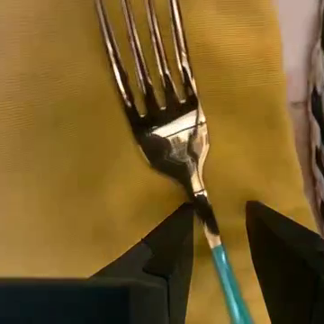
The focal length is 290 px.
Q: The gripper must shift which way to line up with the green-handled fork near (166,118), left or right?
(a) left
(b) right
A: (a)
